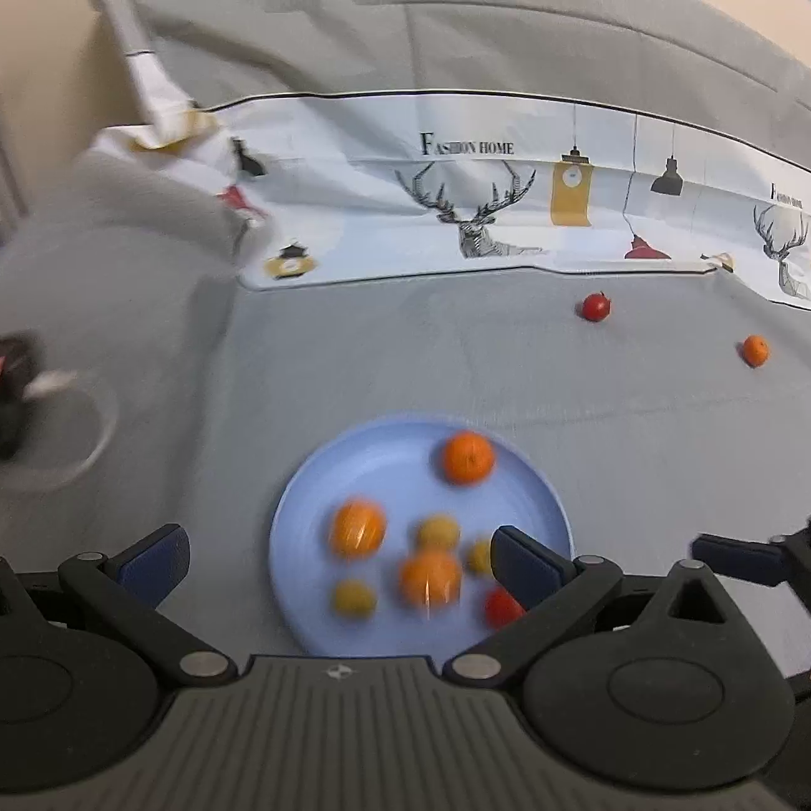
1. I'm curious how wide the orange at (468, 454) is.
3.8 centimeters, roughly.
2. Depth of the orange at (468, 454) from the viewer?
Roughly 31.5 centimeters.
3. Can you see whether the small red tomato at (500, 612) or the grey cloth at (659, 440) is farther from the camera?
That would be the grey cloth.
